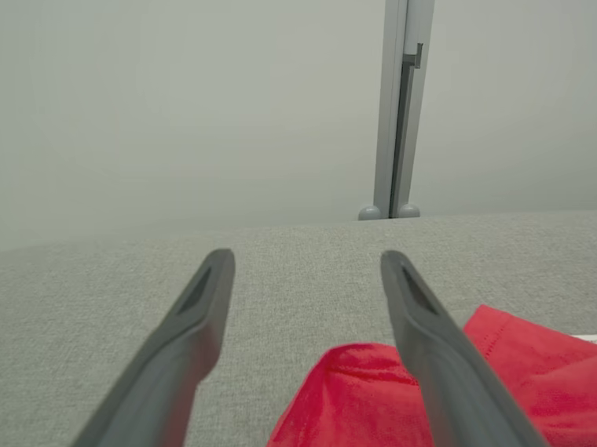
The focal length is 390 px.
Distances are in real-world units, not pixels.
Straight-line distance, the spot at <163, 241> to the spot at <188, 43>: 0.316 m.
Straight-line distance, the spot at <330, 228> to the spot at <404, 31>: 0.355 m.
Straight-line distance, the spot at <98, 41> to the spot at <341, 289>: 0.501 m.
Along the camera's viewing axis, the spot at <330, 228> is 0.374 m out.
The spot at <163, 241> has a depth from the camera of 0.376 m.
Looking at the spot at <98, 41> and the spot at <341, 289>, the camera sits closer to the spot at <341, 289>.
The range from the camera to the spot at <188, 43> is 0.544 m.
